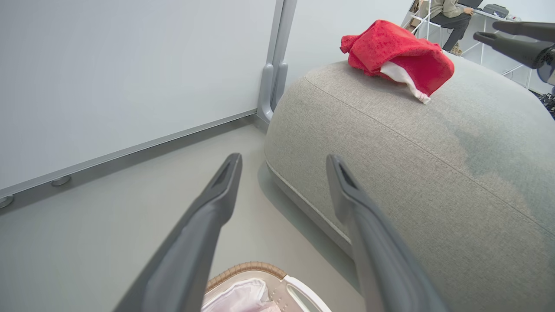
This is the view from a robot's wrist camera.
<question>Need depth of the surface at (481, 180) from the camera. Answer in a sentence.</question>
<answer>The surface at (481, 180) is at a depth of 25.9 centimeters.</answer>
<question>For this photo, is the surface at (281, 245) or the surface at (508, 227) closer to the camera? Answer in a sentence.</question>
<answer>In the depth comparison of the surface at (281, 245) and the surface at (508, 227), the closer one is the surface at (508, 227).</answer>
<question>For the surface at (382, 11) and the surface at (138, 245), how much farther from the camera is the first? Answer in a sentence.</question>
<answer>Subtracting the depth of the surface at (138, 245) from that of the surface at (382, 11) gives 55.3 centimeters.</answer>
